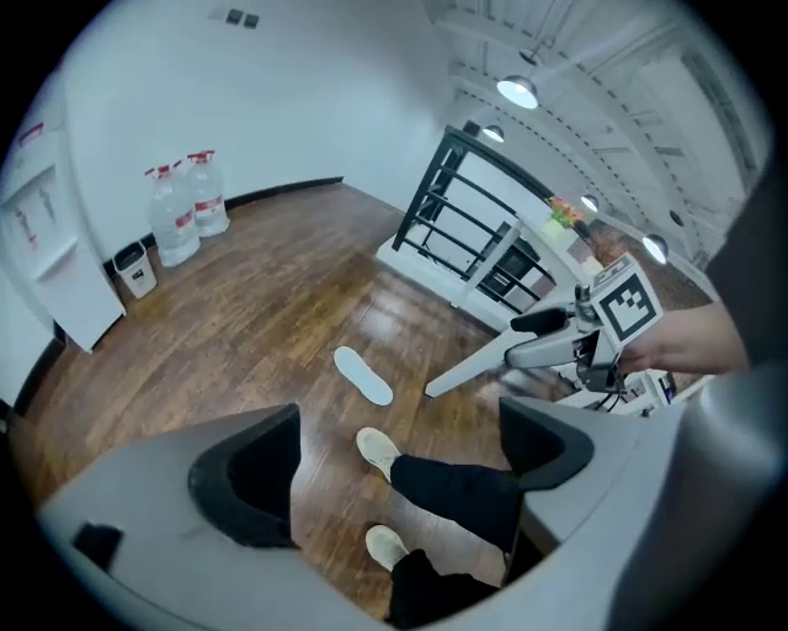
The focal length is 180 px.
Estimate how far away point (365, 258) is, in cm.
141.0
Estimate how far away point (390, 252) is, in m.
1.431
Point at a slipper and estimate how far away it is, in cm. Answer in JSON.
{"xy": [363, 376], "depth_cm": 82.5}
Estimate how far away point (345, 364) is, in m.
0.827
